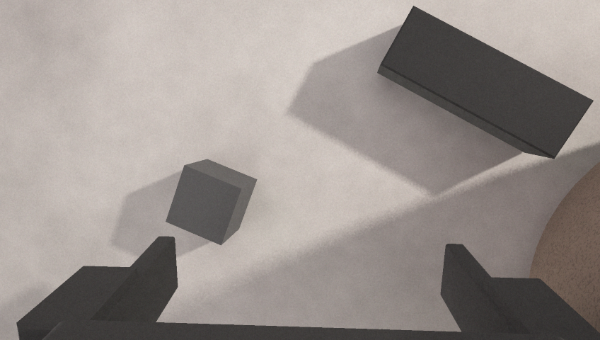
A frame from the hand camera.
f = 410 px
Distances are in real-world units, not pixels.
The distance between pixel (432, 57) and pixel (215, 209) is 0.12 metres.
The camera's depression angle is 79°.
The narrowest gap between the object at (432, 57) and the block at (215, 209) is 0.08 metres.
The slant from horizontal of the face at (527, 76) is 0°.
